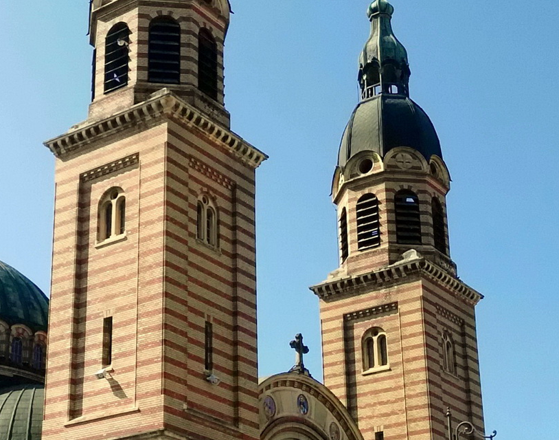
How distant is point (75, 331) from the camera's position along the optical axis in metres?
34.1

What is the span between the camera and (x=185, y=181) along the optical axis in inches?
1377

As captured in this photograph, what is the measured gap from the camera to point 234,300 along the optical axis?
1407 inches

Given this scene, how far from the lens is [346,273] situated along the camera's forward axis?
4703 centimetres

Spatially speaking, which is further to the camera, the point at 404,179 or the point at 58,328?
the point at 404,179

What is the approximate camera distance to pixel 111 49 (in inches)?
1479

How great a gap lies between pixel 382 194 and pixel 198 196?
1325 cm

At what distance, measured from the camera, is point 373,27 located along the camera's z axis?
5277 cm

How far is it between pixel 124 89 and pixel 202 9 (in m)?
3.72

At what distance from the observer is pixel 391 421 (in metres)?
44.7

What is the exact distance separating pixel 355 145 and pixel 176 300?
57.5 feet

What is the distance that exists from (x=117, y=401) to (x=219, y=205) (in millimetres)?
7353

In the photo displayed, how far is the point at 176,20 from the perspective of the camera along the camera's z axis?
37405mm

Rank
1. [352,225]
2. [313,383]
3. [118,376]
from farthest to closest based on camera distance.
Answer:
[352,225] → [313,383] → [118,376]

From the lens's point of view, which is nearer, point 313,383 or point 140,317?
point 140,317

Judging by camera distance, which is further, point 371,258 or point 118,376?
point 371,258

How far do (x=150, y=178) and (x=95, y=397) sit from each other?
6.43m

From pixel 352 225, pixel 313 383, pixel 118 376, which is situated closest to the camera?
pixel 118 376

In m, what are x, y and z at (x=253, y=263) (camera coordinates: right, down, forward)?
(-0.81, 1.33, 36.86)

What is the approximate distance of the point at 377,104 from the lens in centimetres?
4942

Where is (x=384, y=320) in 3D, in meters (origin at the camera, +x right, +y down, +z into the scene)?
(3.95, 3.78, 46.03)

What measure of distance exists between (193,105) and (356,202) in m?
13.8

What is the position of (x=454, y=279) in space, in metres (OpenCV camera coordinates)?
(6.73, 2.30, 47.30)
